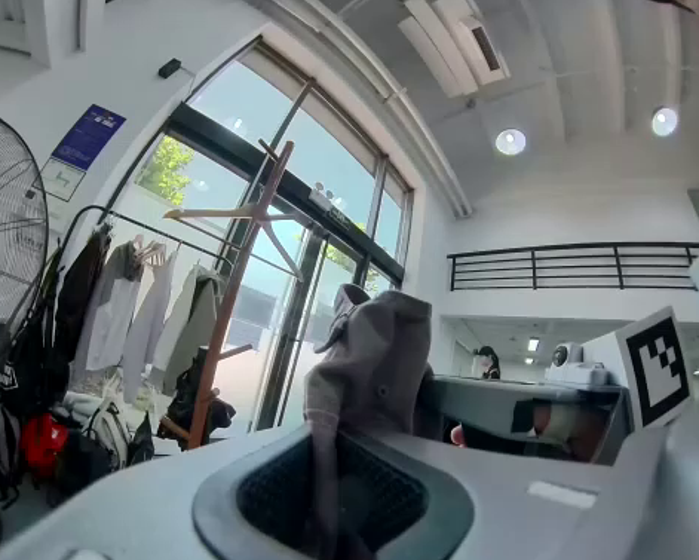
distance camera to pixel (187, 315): 0.92 m
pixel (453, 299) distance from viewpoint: 4.12 m
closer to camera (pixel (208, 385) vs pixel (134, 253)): pixel (208, 385)
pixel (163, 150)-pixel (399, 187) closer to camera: pixel (163, 150)
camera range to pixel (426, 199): 4.09 m
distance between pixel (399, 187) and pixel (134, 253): 4.14 m
